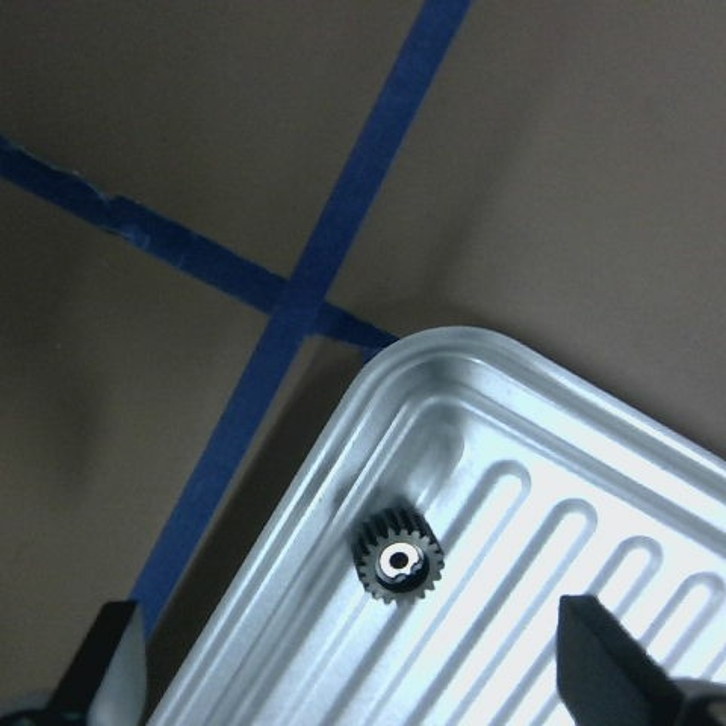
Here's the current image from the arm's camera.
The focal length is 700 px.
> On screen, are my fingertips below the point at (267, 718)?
no
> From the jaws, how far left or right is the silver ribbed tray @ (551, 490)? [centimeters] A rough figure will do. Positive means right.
+5
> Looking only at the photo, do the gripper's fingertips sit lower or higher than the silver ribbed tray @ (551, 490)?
lower
